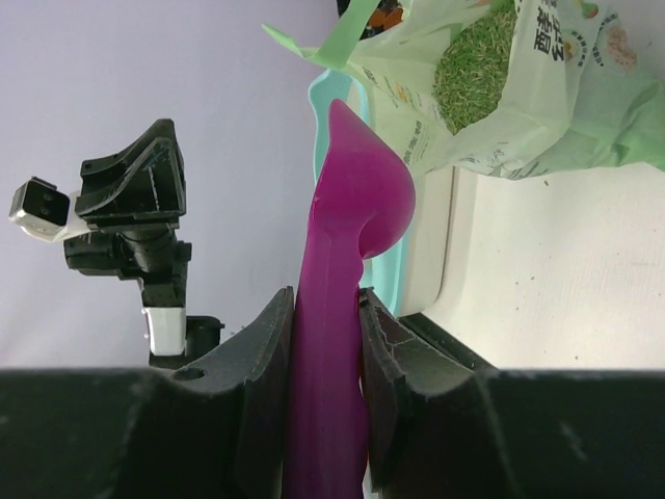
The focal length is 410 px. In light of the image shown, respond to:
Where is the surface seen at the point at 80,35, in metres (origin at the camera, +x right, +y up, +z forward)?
(-0.537, 0.459, 0.856)

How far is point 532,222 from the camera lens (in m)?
0.465

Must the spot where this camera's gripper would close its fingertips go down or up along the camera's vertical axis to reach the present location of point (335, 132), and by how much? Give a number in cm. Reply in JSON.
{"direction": "up", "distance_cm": 7.0}

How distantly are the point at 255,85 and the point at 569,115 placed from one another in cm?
81.9

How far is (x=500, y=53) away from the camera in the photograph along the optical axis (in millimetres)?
366

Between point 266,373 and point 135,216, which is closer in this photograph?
point 266,373

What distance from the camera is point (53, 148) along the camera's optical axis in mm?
887

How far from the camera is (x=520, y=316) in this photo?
0.483m

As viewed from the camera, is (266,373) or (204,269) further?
(204,269)

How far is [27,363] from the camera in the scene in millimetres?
969

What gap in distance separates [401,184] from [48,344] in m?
1.102

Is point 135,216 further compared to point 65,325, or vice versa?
point 65,325

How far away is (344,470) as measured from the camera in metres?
0.100

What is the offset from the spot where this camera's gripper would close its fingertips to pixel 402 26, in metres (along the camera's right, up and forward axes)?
(0.049, 0.166, 0.118)

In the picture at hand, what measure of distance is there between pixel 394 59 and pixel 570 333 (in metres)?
0.326

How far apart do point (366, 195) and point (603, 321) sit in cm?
33.0

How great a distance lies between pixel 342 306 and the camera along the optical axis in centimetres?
12.7

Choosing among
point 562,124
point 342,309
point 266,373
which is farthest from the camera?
point 562,124

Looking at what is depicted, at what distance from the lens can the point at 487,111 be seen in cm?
38.2

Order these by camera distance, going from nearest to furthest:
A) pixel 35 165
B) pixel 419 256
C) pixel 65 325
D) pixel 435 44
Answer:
1. pixel 435 44
2. pixel 419 256
3. pixel 35 165
4. pixel 65 325

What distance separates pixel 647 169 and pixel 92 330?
110.8cm

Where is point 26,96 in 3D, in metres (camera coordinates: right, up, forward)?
(-0.651, 0.329, 0.855)

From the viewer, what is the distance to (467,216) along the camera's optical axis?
23.11 inches

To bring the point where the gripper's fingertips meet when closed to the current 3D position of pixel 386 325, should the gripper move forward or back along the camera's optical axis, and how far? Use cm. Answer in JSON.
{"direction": "back", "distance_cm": 4.5}

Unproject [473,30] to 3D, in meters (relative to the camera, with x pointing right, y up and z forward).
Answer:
(0.133, 0.208, 0.380)

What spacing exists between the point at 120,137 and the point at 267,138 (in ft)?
1.101

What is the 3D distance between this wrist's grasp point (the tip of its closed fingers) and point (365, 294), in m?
0.021
